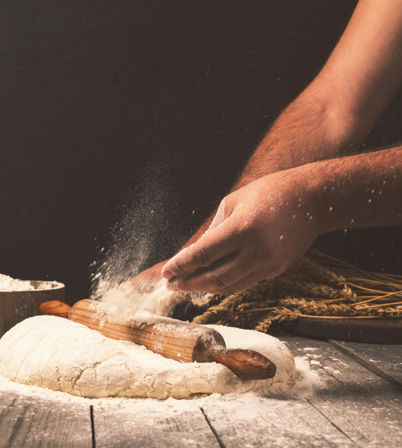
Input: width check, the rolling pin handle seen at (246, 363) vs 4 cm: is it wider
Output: no
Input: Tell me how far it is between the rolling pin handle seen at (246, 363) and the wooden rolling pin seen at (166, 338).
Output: 10.5 cm
